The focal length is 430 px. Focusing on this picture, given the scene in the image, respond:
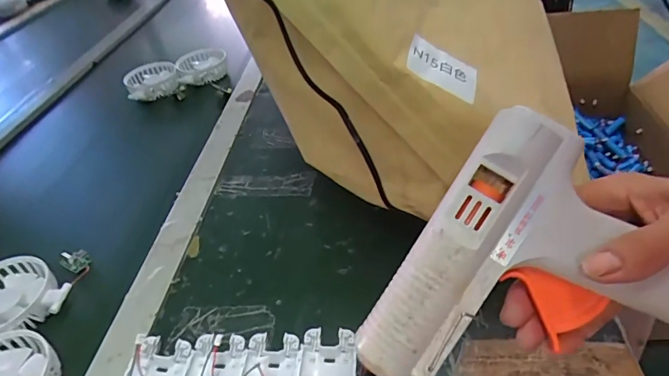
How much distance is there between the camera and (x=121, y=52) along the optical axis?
173.0 centimetres

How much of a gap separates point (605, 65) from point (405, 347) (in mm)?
821

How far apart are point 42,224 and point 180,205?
43.4 centimetres

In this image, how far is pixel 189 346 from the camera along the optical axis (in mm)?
355

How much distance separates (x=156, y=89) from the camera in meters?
0.73

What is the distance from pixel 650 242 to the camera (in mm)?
210

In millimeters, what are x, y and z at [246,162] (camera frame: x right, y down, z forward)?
(-118, -35, 574)

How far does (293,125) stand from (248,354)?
207 mm

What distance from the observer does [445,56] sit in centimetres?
32.7

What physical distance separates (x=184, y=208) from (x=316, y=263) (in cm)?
18.3

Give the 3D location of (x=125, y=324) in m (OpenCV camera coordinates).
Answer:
(-0.190, 0.125, 0.390)

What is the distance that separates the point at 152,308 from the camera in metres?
0.41

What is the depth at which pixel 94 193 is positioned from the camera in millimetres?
773

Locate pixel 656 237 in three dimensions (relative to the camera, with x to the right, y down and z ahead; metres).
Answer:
(0.158, 0.024, 0.210)

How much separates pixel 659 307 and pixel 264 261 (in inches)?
12.64

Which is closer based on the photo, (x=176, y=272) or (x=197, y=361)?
(x=197, y=361)

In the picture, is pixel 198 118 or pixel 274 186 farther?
pixel 198 118

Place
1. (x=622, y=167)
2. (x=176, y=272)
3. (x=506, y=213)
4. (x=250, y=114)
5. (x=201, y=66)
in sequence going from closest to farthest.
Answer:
(x=506, y=213) → (x=176, y=272) → (x=250, y=114) → (x=622, y=167) → (x=201, y=66)

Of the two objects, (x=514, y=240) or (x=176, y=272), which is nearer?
(x=514, y=240)

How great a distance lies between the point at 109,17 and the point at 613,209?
1490 millimetres

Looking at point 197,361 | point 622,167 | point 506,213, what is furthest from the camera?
point 622,167

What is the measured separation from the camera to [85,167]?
818 millimetres

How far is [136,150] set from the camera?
770 millimetres
